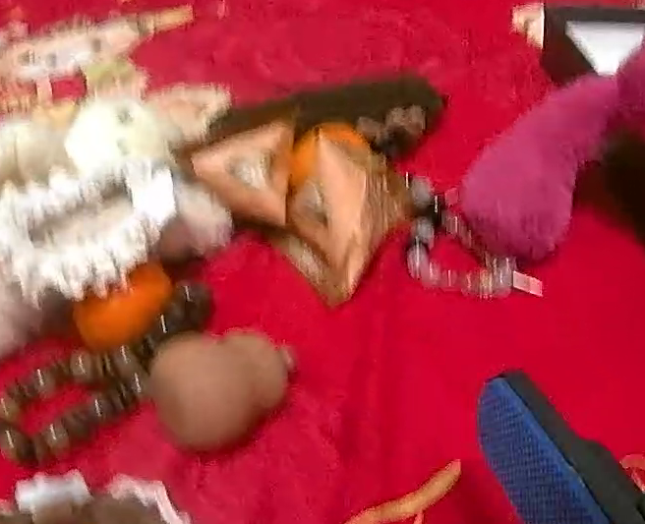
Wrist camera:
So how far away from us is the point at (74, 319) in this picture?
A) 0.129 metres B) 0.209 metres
B

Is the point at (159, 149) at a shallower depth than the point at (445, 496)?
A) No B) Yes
A

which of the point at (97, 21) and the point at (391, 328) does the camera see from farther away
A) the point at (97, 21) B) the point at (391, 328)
A

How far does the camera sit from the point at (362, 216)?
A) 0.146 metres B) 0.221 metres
B

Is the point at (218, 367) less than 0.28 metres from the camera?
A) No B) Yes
B

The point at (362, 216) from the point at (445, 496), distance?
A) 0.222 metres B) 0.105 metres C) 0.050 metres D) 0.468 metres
B

